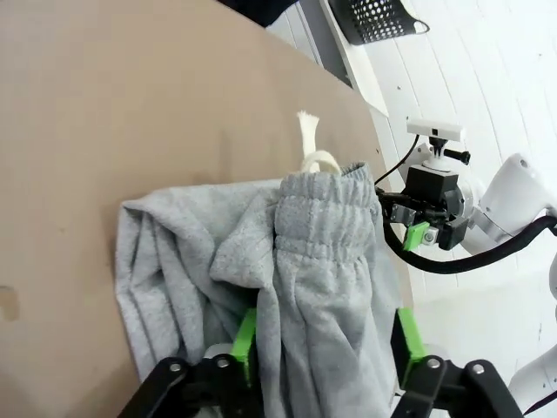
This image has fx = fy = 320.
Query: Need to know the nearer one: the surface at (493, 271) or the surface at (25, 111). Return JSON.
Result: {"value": "surface at (25, 111)"}
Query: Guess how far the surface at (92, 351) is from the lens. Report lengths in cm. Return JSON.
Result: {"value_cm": 9.8}
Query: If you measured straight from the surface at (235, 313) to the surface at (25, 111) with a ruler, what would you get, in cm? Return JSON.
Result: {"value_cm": 12.7}
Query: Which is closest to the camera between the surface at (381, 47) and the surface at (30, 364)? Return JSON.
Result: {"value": "surface at (30, 364)"}
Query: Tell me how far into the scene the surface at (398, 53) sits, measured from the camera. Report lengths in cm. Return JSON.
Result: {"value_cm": 143.2}
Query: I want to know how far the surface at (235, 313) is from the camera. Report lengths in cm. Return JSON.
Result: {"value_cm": 14.0}
